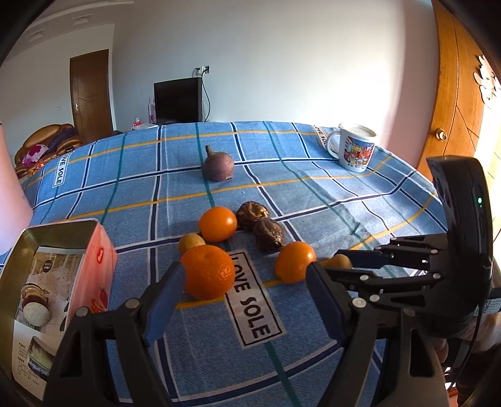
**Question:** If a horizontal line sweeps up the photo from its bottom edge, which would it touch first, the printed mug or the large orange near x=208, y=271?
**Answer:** the large orange

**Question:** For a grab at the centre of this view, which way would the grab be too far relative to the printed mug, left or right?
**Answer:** left

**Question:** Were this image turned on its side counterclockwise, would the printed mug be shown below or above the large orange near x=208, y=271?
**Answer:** above

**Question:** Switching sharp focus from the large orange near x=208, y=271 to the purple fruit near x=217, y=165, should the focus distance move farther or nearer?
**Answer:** farther

